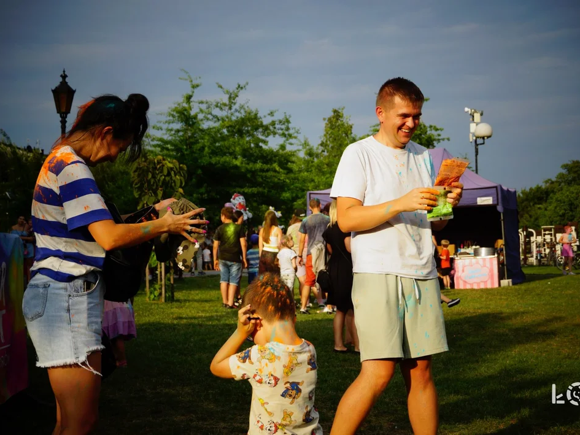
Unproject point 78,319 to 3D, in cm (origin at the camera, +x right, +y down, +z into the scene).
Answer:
(-81, 39, 240)

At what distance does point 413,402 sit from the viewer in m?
3.20

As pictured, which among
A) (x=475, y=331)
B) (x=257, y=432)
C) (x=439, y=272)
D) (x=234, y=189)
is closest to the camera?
(x=257, y=432)

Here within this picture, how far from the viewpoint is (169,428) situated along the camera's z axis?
4.41 meters

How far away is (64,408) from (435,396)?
1827 millimetres

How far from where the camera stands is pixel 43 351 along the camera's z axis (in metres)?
2.37

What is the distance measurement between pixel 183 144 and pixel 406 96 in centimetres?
3109

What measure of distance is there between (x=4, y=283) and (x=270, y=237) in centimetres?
751

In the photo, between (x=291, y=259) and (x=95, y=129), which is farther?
(x=291, y=259)

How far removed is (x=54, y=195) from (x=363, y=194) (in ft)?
4.86

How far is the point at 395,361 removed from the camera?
315 cm

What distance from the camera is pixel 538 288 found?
16.5 metres

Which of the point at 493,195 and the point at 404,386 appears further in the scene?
the point at 493,195

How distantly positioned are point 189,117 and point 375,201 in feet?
103

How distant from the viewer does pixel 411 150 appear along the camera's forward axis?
3331 millimetres

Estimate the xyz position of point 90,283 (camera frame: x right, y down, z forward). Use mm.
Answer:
(-780, 257, 2444)

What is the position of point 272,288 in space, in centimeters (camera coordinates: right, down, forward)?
(-8, 35, 305)

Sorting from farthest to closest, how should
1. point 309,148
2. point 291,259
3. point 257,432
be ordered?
point 309,148, point 291,259, point 257,432

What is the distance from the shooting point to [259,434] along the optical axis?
117 inches

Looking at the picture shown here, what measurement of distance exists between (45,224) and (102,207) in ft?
0.79

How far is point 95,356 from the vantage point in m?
2.46

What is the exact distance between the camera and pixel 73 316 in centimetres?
238

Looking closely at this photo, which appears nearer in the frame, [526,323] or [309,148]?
[526,323]
